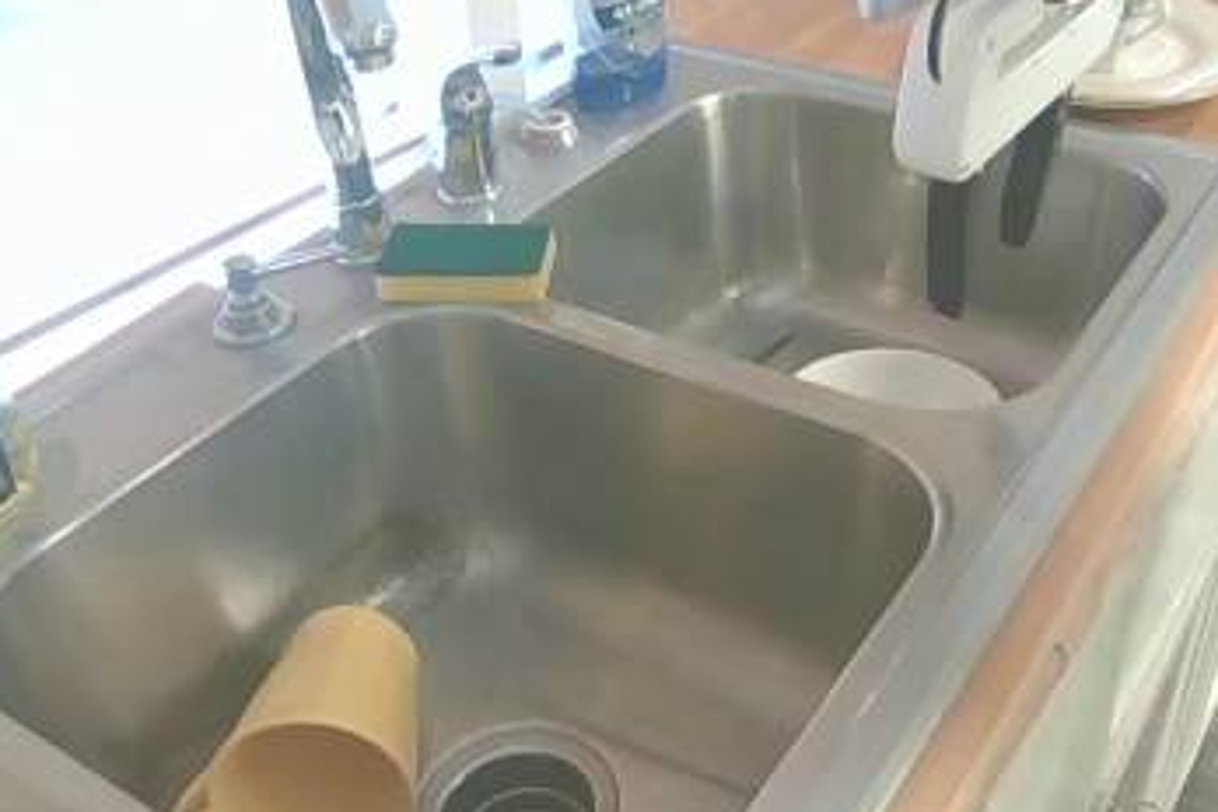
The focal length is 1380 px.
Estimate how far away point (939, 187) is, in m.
0.662
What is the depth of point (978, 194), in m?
0.661
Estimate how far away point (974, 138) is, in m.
0.611
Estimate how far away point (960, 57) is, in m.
0.586
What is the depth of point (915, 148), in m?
0.612
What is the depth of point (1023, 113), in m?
0.657
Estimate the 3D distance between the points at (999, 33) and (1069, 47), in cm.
10.4
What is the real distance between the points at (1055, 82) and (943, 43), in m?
0.121
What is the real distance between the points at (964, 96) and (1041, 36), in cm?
8.6
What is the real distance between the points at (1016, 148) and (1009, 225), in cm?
4.7
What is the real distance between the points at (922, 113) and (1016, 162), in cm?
16.1
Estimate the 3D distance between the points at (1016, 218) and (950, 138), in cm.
17.6
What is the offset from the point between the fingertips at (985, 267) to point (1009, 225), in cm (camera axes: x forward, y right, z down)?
2.6, 1.9, -2.4
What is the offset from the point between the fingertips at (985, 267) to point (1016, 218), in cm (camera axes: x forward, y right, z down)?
2.1, 2.2, -2.8
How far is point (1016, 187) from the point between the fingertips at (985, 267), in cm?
5.0
